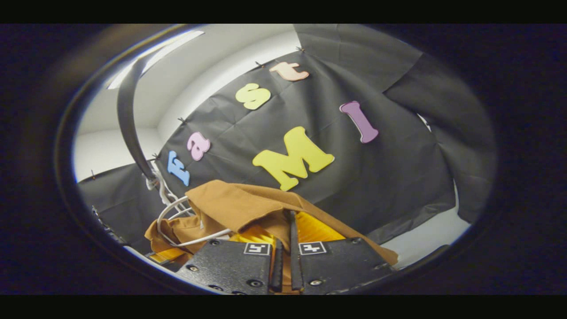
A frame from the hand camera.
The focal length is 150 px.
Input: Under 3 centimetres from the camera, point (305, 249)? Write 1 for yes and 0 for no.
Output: 0
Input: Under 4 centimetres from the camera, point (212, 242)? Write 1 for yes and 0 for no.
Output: 0
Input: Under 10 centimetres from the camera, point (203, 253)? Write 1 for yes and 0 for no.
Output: 1
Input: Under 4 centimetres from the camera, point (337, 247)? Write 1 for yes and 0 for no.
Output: 0
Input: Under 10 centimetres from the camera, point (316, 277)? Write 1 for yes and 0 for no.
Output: 1
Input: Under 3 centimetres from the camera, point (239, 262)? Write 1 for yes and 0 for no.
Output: 0
